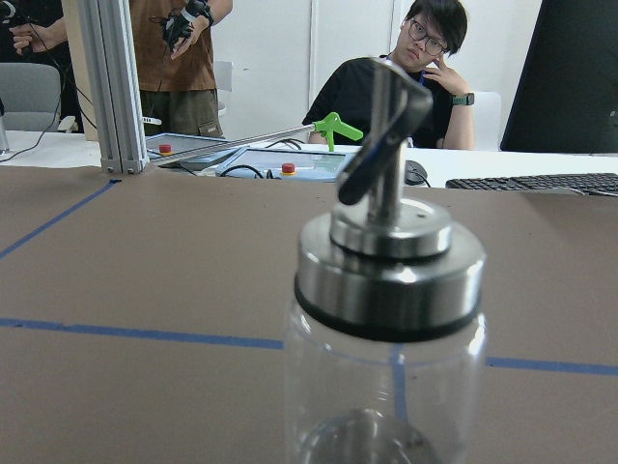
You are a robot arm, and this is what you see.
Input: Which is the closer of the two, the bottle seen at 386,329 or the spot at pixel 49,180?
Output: the bottle seen at 386,329
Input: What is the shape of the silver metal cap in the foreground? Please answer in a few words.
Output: Round and cylindrical
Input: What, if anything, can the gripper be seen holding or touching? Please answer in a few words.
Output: Nothing; no gripper is visible
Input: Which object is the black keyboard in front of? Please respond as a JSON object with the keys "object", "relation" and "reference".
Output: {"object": "black keyboard", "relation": "in front of", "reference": "large black panel resembling a monitor"}
